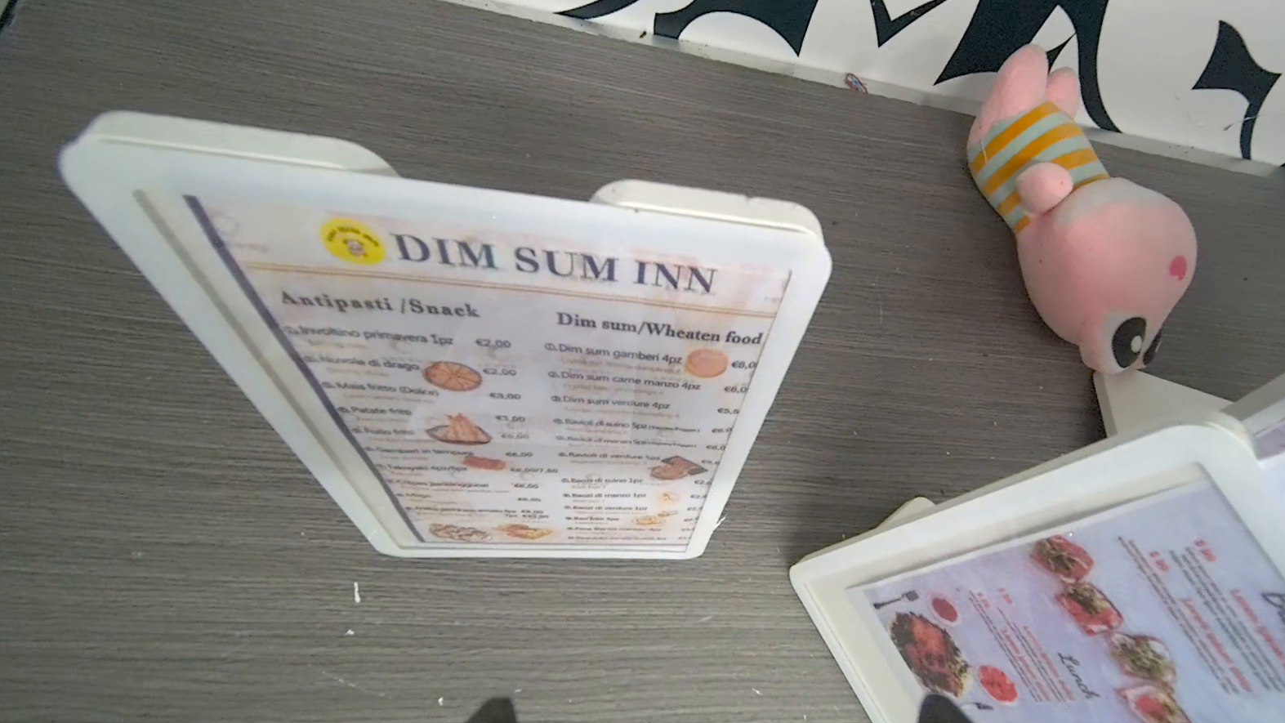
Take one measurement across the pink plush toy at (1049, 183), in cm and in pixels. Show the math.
Real size ≈ 18.6 cm
Opposite edges: (985, 102), (1161, 326)
Size in the image = √((1161 − 985)² + (326 − 102)²) = 285 px
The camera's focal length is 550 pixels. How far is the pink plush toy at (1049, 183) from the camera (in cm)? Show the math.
Depth = focal length × real size / size in the image = 550 × 18.6 / 285 = 35.9 cm
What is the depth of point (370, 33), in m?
0.376
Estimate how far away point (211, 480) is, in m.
0.281
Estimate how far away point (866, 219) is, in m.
0.410
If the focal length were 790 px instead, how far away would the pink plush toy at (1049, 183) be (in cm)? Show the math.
Depth = focal length × real size / size in the image = 790 × 18.6 / 285 = 51.6 cm
